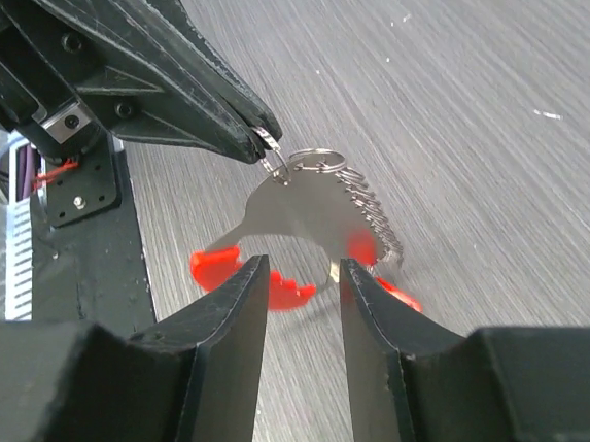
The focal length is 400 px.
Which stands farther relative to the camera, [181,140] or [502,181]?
[502,181]

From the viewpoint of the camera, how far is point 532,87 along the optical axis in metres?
0.358

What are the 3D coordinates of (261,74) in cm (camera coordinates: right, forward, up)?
(-3.6, 43.4, 15.7)

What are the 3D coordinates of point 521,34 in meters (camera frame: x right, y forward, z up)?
(0.226, 0.390, 0.186)

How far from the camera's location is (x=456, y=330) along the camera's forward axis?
10.81 inches

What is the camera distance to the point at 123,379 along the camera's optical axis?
42mm

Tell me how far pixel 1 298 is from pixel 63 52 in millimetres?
303

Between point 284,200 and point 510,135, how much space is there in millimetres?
271

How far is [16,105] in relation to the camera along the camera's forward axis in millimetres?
320

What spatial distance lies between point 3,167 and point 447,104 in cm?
46.7

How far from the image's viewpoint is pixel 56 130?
0.376 meters

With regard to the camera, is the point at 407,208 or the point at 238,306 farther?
the point at 407,208

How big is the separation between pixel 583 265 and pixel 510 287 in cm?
5.5

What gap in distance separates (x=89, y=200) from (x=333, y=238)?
294 mm

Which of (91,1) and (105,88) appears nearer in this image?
(91,1)

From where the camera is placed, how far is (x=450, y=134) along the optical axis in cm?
35.1

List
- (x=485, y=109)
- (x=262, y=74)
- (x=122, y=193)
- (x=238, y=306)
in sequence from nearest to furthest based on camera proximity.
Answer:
(x=238, y=306) < (x=485, y=109) < (x=122, y=193) < (x=262, y=74)

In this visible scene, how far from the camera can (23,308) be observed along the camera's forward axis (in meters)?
0.351

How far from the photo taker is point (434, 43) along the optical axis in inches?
16.03

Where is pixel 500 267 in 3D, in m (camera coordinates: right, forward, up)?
(0.151, 0.289, -0.034)

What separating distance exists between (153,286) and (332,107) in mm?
232

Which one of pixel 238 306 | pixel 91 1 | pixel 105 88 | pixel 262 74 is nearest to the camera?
pixel 238 306

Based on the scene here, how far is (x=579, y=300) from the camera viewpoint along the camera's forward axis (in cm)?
26.7
